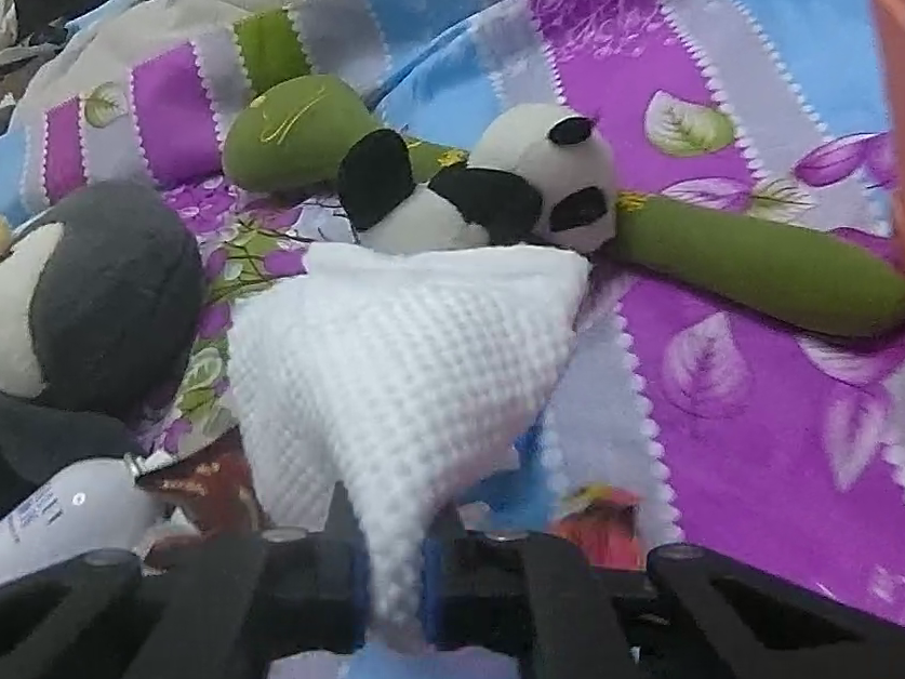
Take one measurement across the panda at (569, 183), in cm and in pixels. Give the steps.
Physical size ~ 6.3 cm
Opposite edges: (501, 114), (614, 229)
Apparent size = sqrt((614 - 501)**2 + (229 - 114)**2) = 161 px
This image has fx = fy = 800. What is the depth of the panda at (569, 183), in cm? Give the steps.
Depth = focal length * physical size / apparent size = 800 * 6.3 / 161 = 31.3 cm
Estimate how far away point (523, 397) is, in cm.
14.7
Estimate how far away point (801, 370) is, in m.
0.25
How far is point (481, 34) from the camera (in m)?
0.48
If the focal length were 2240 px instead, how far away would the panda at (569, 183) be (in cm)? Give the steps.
Depth = focal length * physical size / apparent size = 2240 * 6.3 / 161 = 87.7 cm
